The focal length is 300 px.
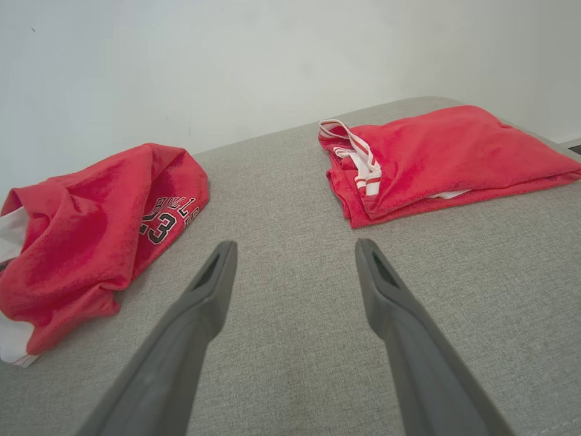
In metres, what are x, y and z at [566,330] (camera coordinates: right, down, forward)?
(0.167, 0.067, 0.160)

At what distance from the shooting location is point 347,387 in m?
0.166

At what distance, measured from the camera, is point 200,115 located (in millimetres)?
653

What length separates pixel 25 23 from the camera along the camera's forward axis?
1.777 feet

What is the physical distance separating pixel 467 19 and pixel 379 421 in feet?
2.438

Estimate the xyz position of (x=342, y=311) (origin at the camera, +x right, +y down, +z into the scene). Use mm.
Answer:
(37, 65, 201)

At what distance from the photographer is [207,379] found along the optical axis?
18.7 cm

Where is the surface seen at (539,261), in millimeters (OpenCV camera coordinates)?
(177, 31, 196)

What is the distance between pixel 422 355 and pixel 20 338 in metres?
0.288

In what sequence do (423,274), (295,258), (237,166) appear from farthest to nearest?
(237,166), (295,258), (423,274)

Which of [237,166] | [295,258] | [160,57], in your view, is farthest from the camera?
[160,57]

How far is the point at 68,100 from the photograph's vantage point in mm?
614

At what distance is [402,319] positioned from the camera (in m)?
0.073

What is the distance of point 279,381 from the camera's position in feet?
0.581

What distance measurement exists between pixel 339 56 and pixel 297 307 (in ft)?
1.879

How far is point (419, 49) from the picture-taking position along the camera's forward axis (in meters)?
0.621

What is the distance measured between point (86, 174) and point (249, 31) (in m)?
0.447

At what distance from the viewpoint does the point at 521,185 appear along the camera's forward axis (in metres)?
0.244

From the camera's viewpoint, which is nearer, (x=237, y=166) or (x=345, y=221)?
(x=345, y=221)

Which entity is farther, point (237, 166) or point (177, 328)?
point (237, 166)

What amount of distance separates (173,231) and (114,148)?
0.491 m

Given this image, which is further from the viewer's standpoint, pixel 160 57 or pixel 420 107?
pixel 160 57

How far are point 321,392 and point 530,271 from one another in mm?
165
